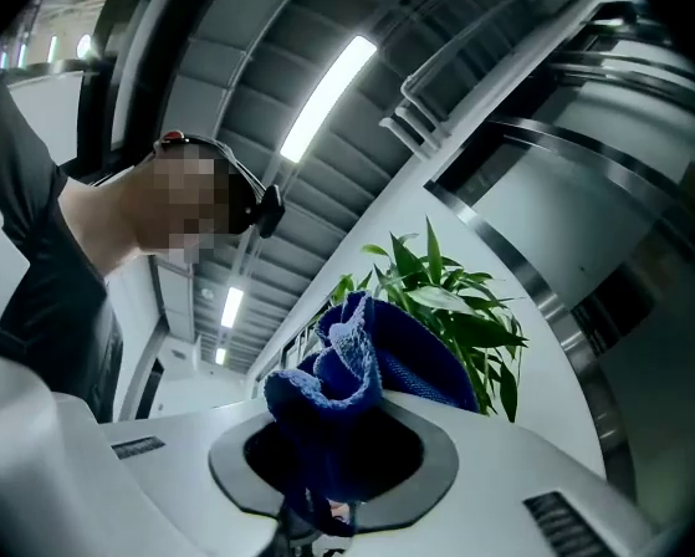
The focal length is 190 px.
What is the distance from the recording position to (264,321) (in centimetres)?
373.1

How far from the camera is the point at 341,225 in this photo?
7.918ft

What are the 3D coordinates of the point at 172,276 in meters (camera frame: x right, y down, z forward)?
(-2.686, -0.065, 2.255)

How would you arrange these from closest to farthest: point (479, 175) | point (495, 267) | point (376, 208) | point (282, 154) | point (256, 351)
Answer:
point (495, 267) < point (479, 175) < point (282, 154) < point (376, 208) < point (256, 351)

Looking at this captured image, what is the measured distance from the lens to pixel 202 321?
3.618 metres

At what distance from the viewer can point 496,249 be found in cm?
70.8

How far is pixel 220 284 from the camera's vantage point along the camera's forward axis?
9.555 ft

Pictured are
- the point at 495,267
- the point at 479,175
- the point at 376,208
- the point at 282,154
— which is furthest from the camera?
the point at 376,208

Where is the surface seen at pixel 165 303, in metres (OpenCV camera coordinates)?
(-3.401, 0.434, 2.668)

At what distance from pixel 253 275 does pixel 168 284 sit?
147.1cm

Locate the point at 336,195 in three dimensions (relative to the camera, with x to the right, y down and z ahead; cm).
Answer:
(-12.7, -97.8, 213.6)

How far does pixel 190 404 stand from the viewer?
3582 mm

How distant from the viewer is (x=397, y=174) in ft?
6.337

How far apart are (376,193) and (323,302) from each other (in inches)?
56.50

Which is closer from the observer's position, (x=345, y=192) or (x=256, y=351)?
(x=345, y=192)

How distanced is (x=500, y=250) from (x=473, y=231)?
238 mm

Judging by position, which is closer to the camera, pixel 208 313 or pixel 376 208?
pixel 376 208

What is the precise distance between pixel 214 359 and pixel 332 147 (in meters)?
5.986

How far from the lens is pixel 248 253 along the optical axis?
2555 millimetres

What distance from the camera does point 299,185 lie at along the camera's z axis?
6.595ft

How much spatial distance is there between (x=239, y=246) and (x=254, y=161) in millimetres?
1153

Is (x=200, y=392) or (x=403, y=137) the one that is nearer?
(x=403, y=137)

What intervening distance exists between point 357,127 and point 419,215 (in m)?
1.170
